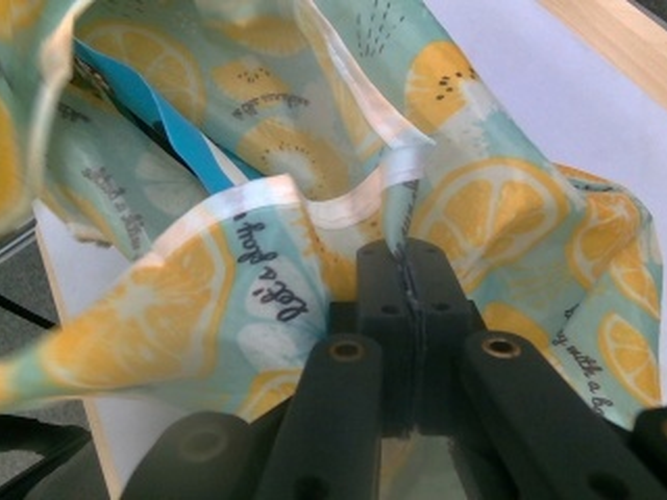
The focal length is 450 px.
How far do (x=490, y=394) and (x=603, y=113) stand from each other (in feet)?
1.215

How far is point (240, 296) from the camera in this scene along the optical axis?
94 millimetres

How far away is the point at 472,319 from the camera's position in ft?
0.262

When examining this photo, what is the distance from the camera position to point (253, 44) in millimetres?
153

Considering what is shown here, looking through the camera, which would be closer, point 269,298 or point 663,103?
point 269,298

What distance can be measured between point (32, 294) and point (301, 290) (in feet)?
4.664

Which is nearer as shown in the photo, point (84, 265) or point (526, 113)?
point (526, 113)

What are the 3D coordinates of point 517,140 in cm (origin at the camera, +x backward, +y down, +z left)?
(-12.0, -3.0, -5.0)

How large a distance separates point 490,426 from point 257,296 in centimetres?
5.2

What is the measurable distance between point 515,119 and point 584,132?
5.3 centimetres

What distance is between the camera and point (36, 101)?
4.35 inches

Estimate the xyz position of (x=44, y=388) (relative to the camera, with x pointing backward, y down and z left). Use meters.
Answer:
(-0.093, 0.028, 0.058)

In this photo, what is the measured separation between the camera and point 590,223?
127 millimetres

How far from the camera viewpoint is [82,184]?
123mm

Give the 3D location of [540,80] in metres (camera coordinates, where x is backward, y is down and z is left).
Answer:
(-0.371, -0.143, -0.175)

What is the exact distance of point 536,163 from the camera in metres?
0.118

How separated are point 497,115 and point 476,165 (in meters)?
0.017

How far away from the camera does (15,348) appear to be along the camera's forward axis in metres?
1.212

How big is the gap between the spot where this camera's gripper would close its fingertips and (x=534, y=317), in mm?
51

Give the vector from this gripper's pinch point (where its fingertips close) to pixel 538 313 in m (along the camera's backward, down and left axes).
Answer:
(-0.019, 0.012, -0.046)

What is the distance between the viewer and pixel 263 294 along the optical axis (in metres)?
0.094

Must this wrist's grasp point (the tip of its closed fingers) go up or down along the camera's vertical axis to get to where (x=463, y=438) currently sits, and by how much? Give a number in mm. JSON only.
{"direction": "down", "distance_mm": 24}

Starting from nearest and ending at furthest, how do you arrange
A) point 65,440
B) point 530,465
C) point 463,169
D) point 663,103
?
point 530,465
point 463,169
point 663,103
point 65,440

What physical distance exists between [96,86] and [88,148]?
2.2 cm

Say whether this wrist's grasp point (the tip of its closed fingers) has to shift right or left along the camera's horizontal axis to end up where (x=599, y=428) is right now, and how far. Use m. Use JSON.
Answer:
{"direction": "right", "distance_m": 0.017}

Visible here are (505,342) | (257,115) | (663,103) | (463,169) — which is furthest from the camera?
(663,103)
